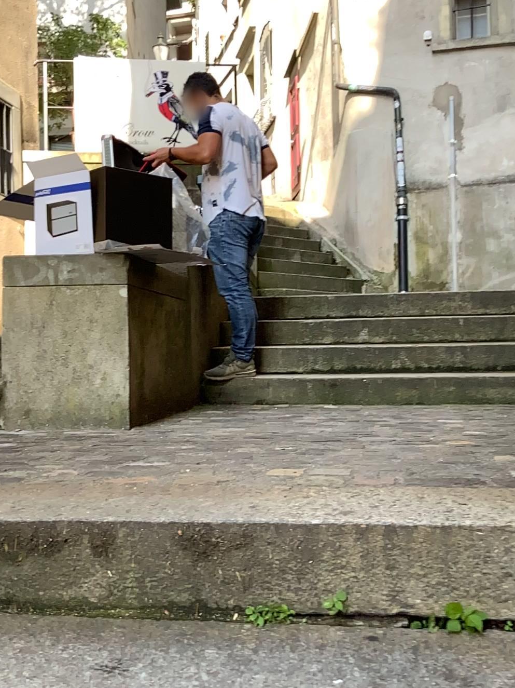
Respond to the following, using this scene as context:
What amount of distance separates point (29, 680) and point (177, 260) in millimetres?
2178

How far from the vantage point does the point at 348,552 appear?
144 centimetres

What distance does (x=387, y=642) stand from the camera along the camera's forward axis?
133 cm

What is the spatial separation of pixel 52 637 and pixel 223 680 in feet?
1.15

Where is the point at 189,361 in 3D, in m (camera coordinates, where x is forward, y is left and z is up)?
(4.06, 0.33, -0.09)

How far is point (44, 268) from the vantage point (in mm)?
3161

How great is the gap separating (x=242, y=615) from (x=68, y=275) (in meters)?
1.95

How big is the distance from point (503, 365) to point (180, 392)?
5.40 ft

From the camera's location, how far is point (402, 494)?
1.60 meters

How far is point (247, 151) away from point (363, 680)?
358 cm

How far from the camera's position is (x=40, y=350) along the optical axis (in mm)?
3169

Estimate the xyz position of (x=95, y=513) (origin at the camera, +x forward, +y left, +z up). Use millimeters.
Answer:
(1552, 300, -314)

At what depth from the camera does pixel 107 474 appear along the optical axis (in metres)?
1.97

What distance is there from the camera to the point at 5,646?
1382mm

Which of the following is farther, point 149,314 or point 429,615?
point 149,314

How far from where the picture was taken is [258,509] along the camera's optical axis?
59.6 inches

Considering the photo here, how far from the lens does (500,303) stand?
484 centimetres

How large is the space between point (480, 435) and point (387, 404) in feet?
4.37

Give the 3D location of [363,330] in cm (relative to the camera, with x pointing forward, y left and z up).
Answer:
(477, -61, 8)
